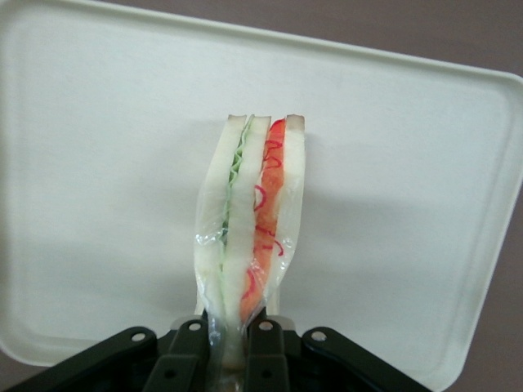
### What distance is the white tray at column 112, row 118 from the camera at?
about 21.9cm

